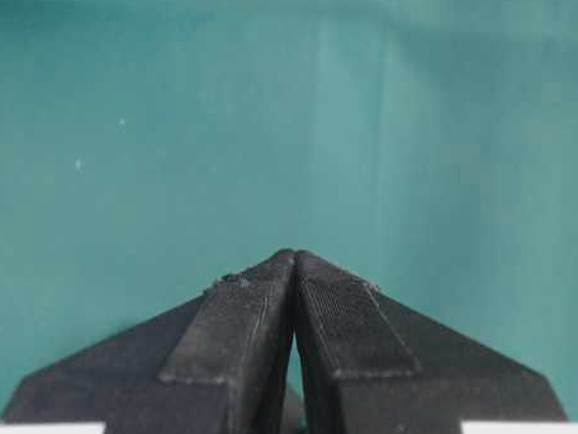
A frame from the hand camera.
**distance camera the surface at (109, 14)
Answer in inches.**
It's about 16.7 inches away.

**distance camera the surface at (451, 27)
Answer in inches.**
It's about 17.3 inches away.

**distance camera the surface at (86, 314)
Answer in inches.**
It's about 17.1 inches away.

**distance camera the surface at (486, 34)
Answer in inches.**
It's about 17.4 inches away.

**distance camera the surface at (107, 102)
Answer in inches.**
It's about 16.8 inches away.

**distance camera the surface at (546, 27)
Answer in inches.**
It's about 17.5 inches away.

